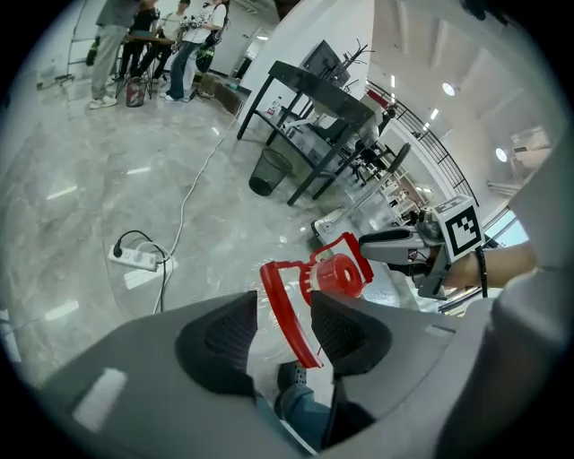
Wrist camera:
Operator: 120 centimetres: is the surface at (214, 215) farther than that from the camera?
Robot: No.
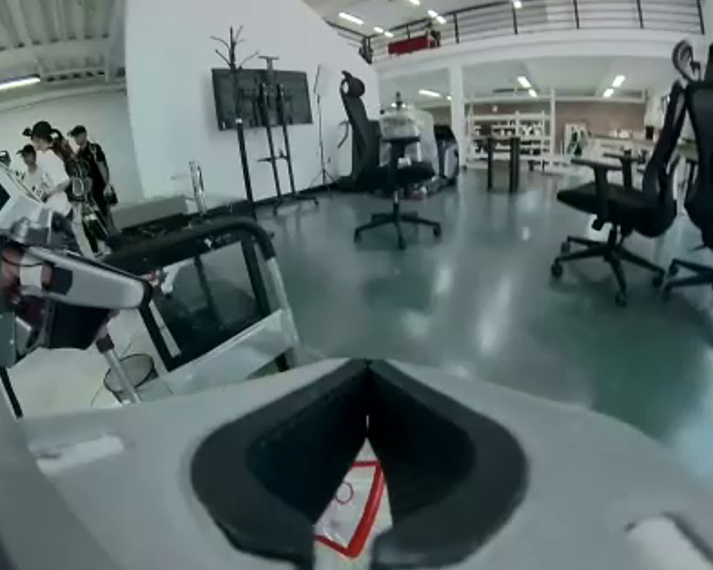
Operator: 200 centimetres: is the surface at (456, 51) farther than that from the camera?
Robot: Yes.
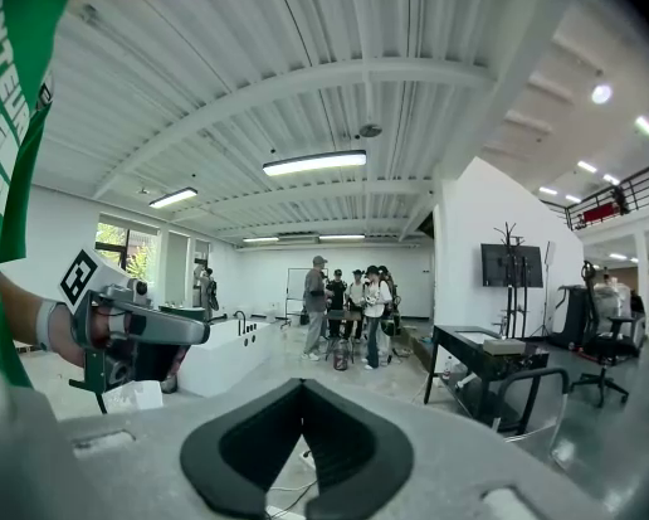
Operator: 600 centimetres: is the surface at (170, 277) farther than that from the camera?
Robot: No.
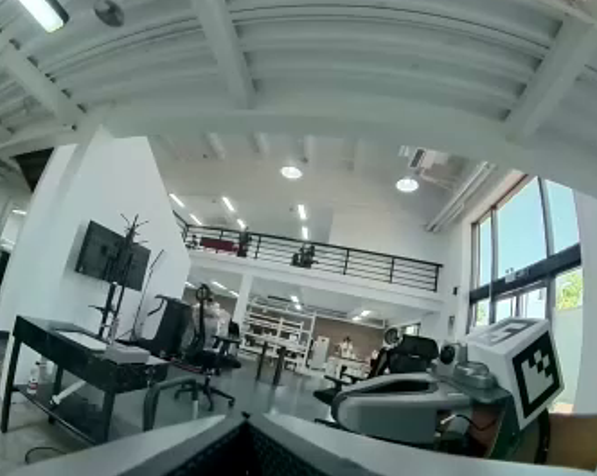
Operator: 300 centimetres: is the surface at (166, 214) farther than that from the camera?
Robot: Yes.
